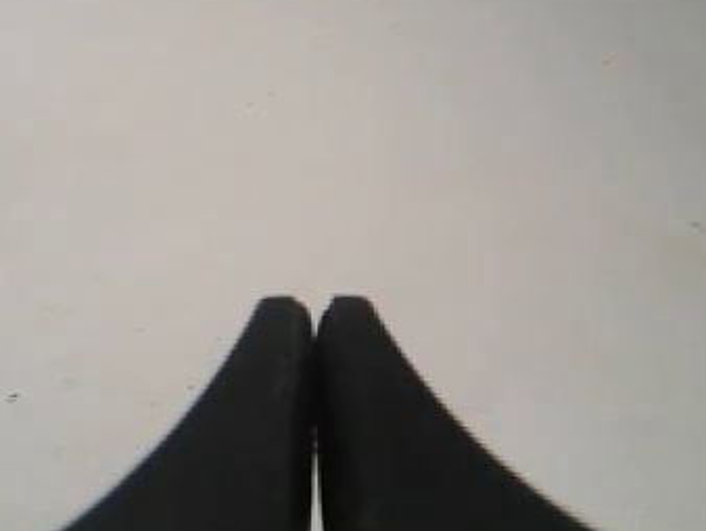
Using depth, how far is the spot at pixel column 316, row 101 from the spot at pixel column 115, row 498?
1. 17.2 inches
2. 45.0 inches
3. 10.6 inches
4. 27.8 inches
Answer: 1. 17.2 inches
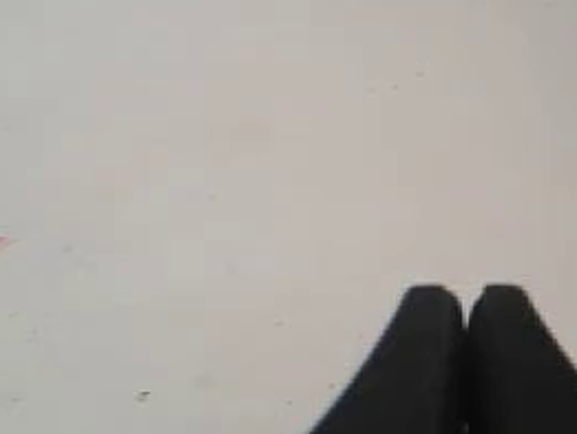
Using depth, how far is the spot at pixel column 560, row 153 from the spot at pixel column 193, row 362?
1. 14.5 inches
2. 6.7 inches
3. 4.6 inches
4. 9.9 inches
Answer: 2. 6.7 inches
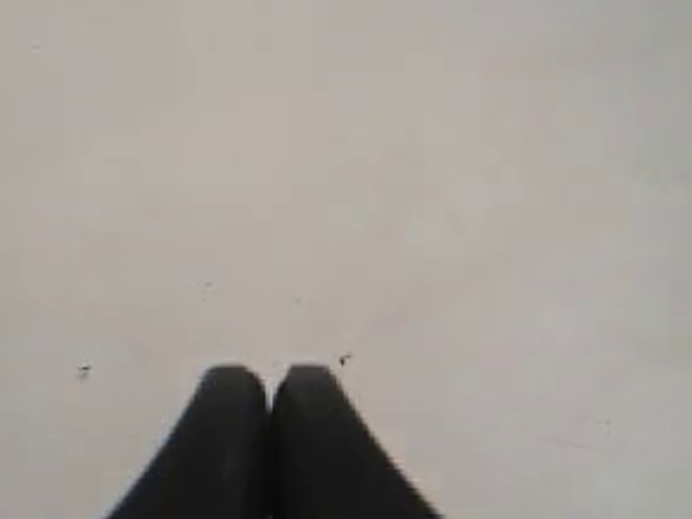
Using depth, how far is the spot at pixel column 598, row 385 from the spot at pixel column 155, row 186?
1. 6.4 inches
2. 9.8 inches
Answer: 1. 6.4 inches
